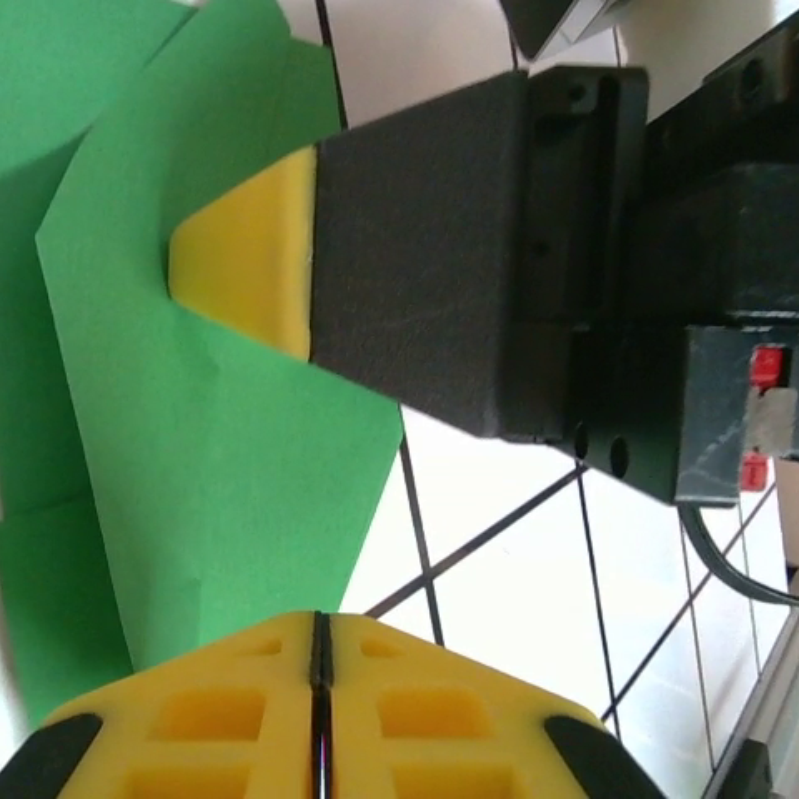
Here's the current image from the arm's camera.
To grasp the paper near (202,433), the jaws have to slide left.
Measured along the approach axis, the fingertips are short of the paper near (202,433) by 0.05 metres.
